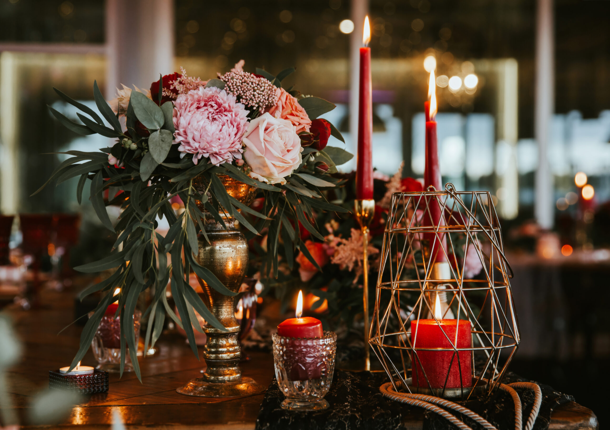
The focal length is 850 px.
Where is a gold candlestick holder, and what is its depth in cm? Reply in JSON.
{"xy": [365, 222], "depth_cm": 112.5}
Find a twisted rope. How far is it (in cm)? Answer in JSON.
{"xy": [465, 410], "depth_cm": 87.6}
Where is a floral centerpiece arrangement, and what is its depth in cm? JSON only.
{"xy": [170, 168], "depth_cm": 96.5}
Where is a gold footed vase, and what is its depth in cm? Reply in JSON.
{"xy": [220, 304], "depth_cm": 101.7}
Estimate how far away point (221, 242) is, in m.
1.000
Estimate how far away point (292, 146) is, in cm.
96.3
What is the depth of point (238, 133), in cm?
95.4
